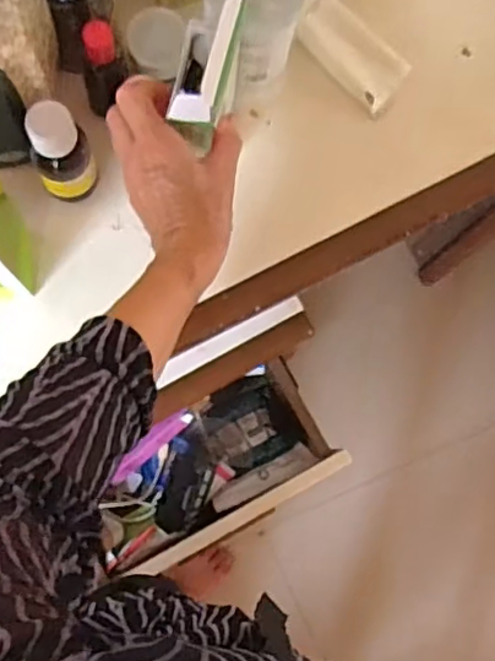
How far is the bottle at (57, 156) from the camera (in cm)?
54.9
